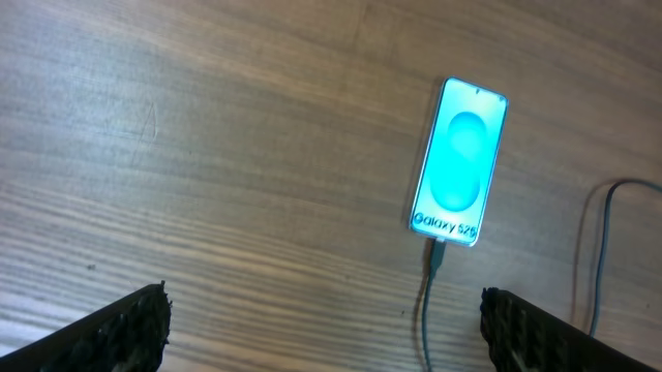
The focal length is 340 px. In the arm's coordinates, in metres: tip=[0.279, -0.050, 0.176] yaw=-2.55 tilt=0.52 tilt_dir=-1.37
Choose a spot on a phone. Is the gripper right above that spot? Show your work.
Phone: at (470, 118)
Going straight down, the gripper lands at: (281, 231)
Gap right in the image ~ 0.173 m
Gap up in the image ~ 0.104 m
Image right, in the arm's axes = (cos(yaw), sin(yaw)) = (cos(-2.55), sin(-2.55)) = (-0.830, -0.558)
Image up, in the arm's axes = (-sin(yaw), cos(yaw)) = (0.558, -0.830)
Move = gap right * image right + gap up * image up = 0.173 * (-0.830, -0.558) + 0.104 * (0.558, -0.830) = (-0.086, -0.183) m
Goal = tip + move = (0.279, -0.050) + (-0.086, -0.183) = (0.193, -0.233) m
Length of the move = sqrt((-0.086)**2 + (-0.183)**2) = 0.202 m
Lined up (within 0.02 m)? 0.202 >= 0.02, so no
